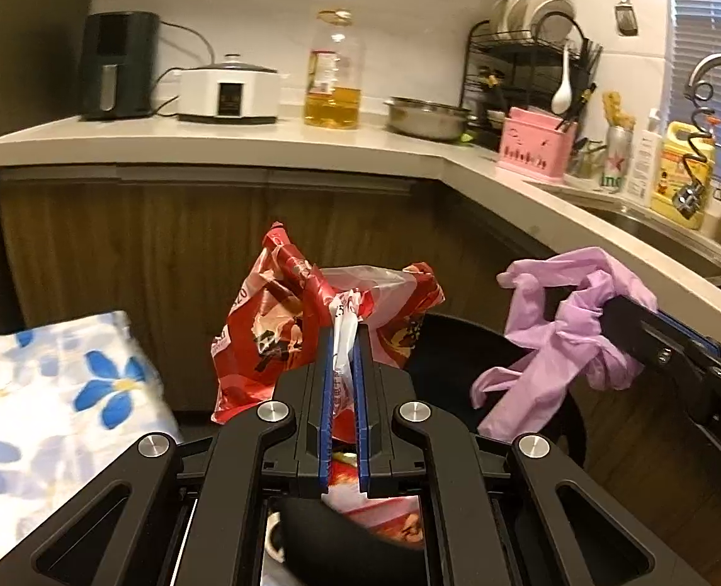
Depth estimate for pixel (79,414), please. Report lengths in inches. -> 10.0 inches
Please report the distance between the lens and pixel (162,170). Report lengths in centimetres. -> 61.4 centimetres
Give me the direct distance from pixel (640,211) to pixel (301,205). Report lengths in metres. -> 0.779 metres
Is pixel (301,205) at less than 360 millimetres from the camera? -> no
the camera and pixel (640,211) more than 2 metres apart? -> no
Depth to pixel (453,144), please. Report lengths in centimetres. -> 108.5 centimetres
